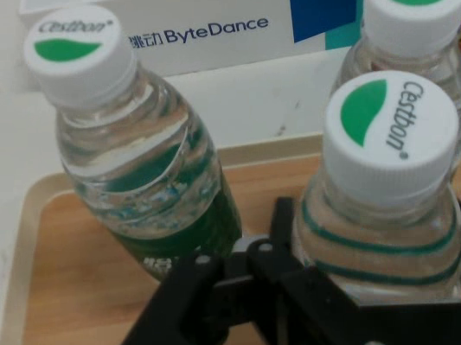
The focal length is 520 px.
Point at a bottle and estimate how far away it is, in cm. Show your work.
Location: (141, 161)
Edge pixels: (61, 162), (195, 113)
Apparent span = √((195 - 61)² + (162 - 113)²) = 143 px
True span ≈ 5.3 cm
Distance from the camera = focal length · true span / apparent span = 520 · 5.3 / 143 = 19.3 cm
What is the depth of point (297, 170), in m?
0.346
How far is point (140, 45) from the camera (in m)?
0.376
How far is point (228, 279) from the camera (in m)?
0.139
